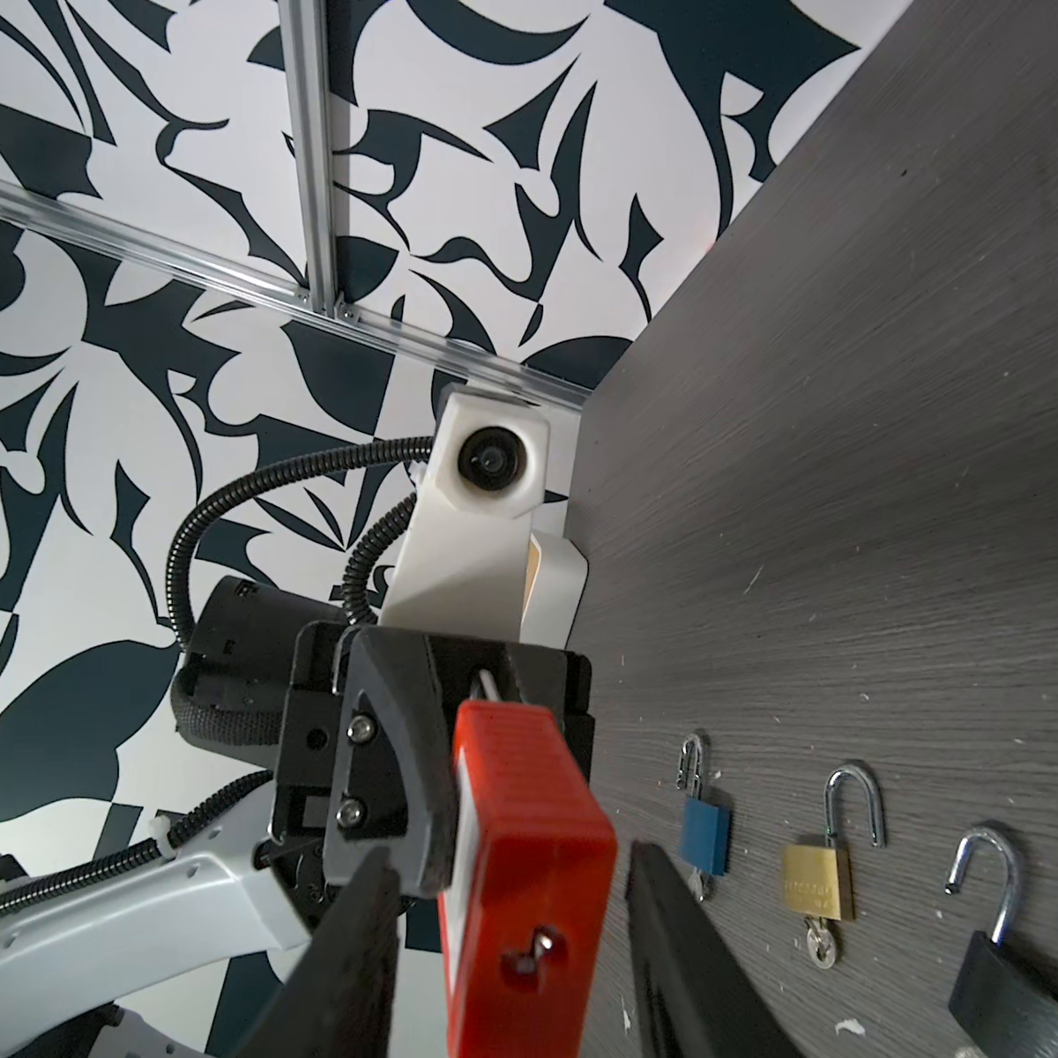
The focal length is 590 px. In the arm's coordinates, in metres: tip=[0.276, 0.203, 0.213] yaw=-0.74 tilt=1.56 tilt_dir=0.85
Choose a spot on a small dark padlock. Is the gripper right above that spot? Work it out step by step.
Small dark padlock: pixel (703, 817)
Spot straight below the gripper: (508, 875)
Gap right in the picture ≈ -0.167 m (as if seen from straight overhead; perspective puts the point's pixel right of the landing spot)
Gap up in the picture ≈ 0.179 m
Picture right, in the arm's axes = (cos(yaw), sin(yaw)) = (cos(-0.74), sin(-0.74)) = (0.738, -0.674)
Picture up, in the arm's axes = (-sin(yaw), cos(yaw)) = (0.674, 0.738)
Move = gap right × picture right + gap up × picture up = -0.167 × (0.738, -0.674) + 0.179 × (0.674, 0.738) = (-0.003, 0.245) m
Goal = tip + move = (0.276, 0.203) + (-0.003, 0.245) = (0.273, 0.448) m
Length of the move = √((-0.003)² + 0.245²) = 0.245 m
Lined up (within 0.02 m)? 0.245 ≥ 0.02, so no
